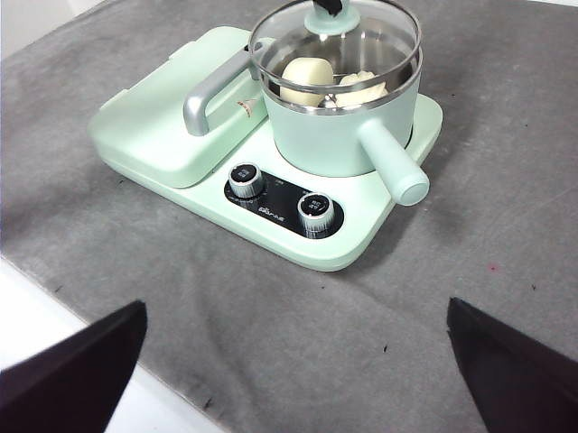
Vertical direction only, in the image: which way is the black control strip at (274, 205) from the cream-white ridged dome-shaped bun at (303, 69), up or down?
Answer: down
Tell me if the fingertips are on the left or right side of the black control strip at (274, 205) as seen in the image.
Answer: right
